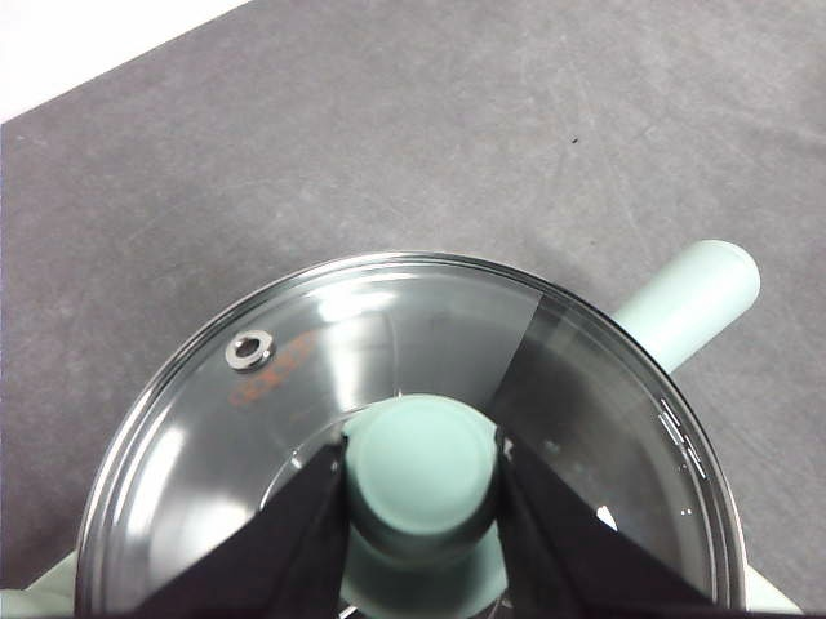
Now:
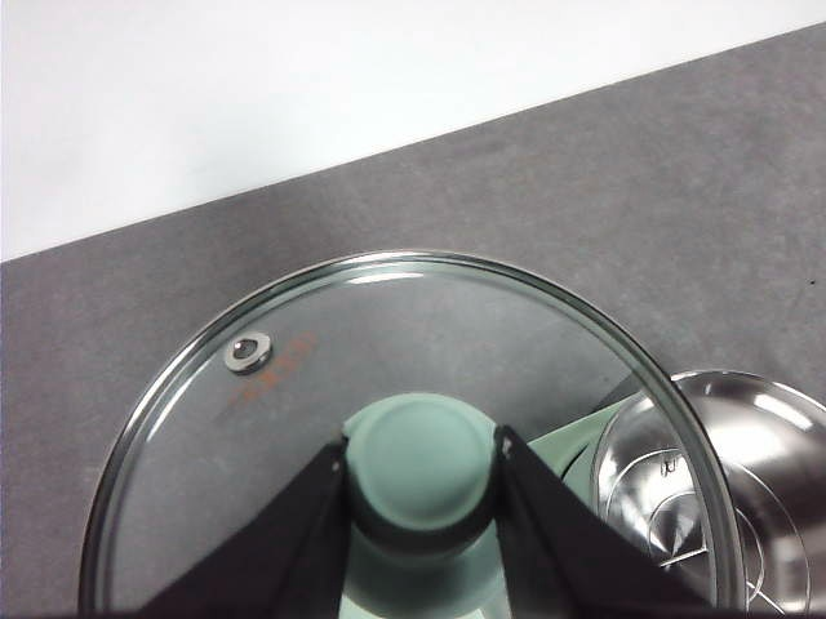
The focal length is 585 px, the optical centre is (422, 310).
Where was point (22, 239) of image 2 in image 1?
out of view
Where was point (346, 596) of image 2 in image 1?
moved
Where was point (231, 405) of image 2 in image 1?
moved
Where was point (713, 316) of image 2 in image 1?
[461, 216]
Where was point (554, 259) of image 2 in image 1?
[246, 202]
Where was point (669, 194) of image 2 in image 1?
[386, 84]
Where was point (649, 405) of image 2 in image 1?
moved
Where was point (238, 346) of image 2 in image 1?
moved
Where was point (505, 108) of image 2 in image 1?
[159, 33]
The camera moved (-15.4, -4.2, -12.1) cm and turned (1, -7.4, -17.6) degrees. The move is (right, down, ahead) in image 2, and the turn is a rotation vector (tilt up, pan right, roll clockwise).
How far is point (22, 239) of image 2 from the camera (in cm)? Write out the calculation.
In image 1: out of view, so can't triangulate
Estimated depth ≈ 45.9 cm
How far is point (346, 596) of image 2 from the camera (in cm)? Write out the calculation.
In image 1: it moved, so can't triangulate
Estimated depth ≈ 11.7 cm
